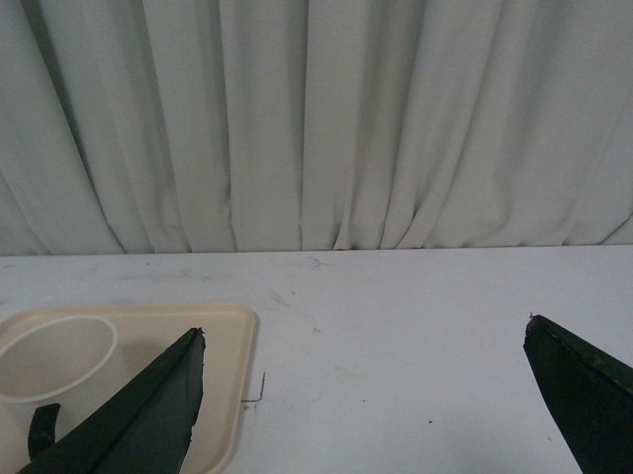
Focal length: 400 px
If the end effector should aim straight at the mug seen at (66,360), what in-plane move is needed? Left 25.0 cm and down 21.9 cm
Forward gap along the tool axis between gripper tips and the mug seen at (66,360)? 19.1 cm
